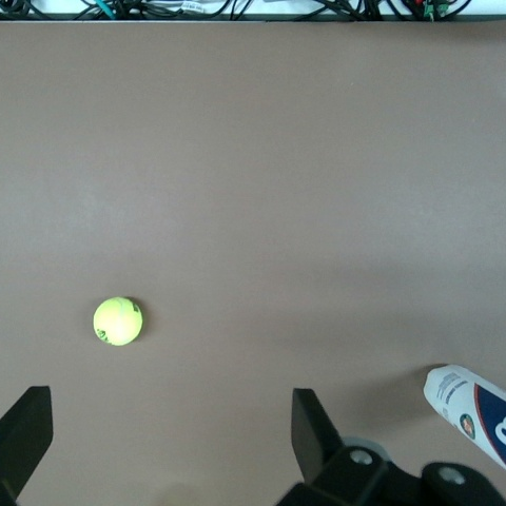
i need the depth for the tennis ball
Approximately 0.574 m
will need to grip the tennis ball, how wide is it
Approximately 0.067 m
